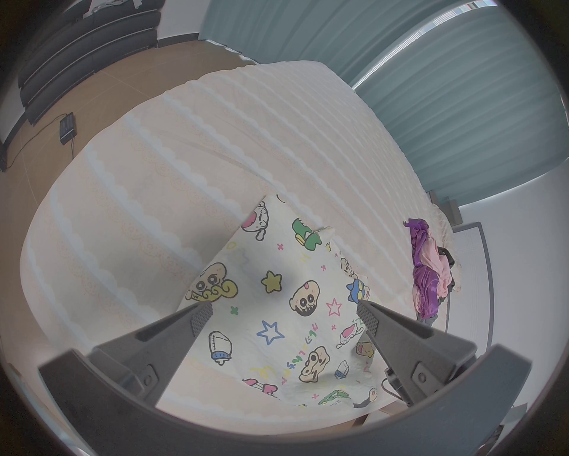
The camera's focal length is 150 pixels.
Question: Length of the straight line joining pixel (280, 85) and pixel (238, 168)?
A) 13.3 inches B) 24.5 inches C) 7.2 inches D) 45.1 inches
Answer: A)

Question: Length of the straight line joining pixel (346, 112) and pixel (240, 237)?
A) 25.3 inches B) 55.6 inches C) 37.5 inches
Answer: A)

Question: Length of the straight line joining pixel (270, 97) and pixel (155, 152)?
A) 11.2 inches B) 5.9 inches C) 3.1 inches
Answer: A)

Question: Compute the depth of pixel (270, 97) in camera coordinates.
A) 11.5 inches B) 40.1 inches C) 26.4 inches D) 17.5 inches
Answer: A)

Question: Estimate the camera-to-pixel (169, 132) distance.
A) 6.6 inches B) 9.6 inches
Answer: A)

